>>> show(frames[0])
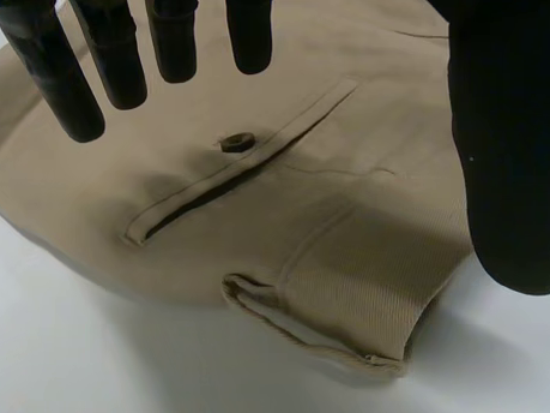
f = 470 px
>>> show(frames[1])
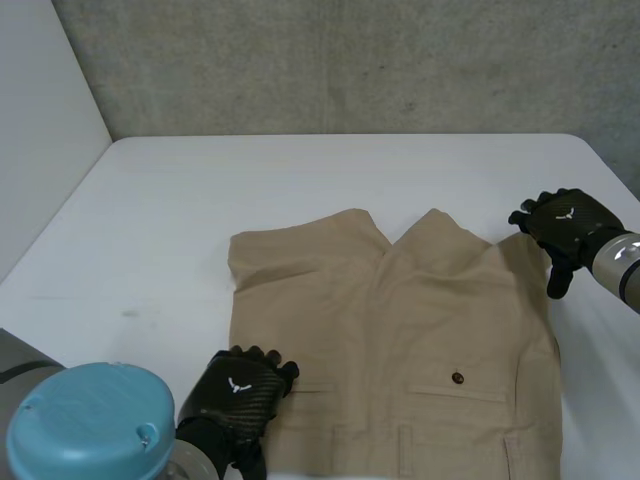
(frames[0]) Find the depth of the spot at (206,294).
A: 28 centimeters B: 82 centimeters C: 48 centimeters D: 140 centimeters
A
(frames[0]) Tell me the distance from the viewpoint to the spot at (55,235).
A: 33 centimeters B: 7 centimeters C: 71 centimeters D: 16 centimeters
A
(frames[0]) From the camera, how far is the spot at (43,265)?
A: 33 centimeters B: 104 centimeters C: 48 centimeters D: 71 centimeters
A
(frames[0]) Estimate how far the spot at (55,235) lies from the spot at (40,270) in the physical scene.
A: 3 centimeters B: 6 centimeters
A
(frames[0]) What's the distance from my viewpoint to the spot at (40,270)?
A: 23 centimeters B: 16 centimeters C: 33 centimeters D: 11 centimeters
C
